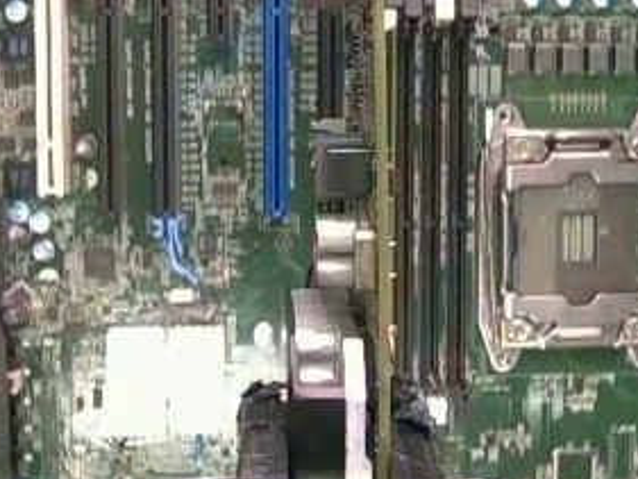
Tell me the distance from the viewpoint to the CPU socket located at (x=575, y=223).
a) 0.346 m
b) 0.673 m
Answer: a) 0.346 m
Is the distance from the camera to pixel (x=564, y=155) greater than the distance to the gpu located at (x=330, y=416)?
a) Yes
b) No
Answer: a) Yes
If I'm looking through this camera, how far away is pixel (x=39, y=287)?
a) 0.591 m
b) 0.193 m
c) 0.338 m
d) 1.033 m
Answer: c) 0.338 m
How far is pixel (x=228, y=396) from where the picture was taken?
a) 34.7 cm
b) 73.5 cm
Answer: a) 34.7 cm
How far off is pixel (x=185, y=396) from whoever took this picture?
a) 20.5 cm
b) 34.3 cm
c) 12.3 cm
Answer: b) 34.3 cm
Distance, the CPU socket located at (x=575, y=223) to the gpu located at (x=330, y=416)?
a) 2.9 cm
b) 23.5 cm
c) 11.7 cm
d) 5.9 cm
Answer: b) 23.5 cm
